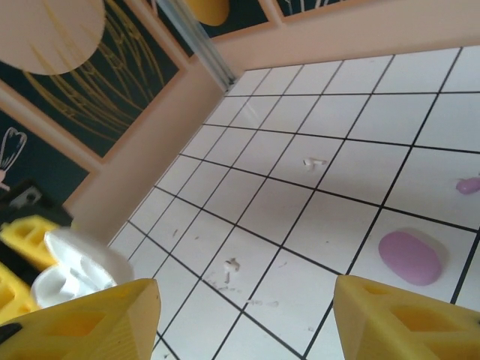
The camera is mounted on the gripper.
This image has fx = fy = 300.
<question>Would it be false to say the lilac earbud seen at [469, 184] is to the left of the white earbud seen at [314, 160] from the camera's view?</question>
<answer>Yes.</answer>
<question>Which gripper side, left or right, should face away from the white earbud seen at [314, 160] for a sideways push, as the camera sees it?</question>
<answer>Left.</answer>
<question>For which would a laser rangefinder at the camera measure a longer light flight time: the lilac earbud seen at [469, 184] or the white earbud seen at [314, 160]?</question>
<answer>The white earbud.</answer>
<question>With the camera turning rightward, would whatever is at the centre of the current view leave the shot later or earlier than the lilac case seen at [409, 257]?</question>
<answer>Earlier.</answer>
